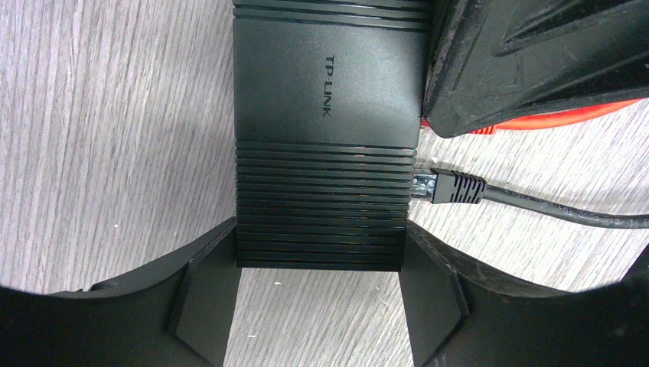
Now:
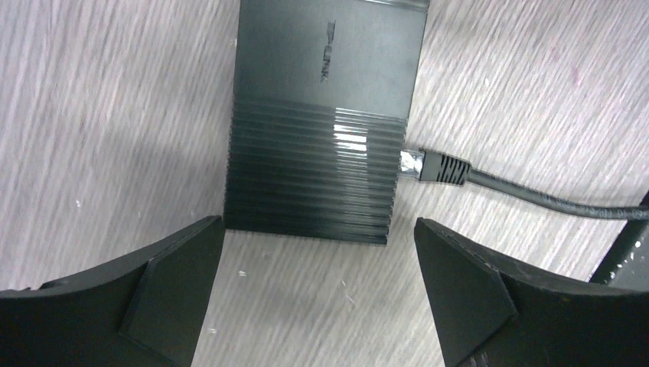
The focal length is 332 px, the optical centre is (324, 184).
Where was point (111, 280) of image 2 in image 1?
on the gripper
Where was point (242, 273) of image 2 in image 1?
[277, 283]
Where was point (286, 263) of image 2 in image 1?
[320, 272]
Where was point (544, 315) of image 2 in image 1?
on the gripper
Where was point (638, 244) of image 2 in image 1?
out of view
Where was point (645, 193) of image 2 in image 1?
out of view
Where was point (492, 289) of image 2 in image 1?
on the gripper
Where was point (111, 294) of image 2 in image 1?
on the gripper
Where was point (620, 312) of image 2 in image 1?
on the gripper
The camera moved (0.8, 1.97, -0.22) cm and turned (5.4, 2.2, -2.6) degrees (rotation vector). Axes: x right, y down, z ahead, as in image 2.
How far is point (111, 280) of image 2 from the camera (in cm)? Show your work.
In image 1: it moves with the camera, so can't triangulate
Estimated depth ≈ 7.6 cm
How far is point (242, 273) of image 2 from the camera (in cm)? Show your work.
In image 1: (277, 283)
Lens distortion: small
With the camera's turn undone = (277, 283) rotated by (-5.4, -2.2, 2.6) degrees = (257, 316)
Disparity in y = 316 - 273 = 43 px
Pixels from centre = 316 - 184 = 132 px
Depth = (focal length · move down - pixels from centre · move ahead) / disparity = (332 · 1.97 - 132 · (-0.22)) / 43 = (654.04 - (-29.04)) / 43 = 683.08 / 43 = 15.9 cm
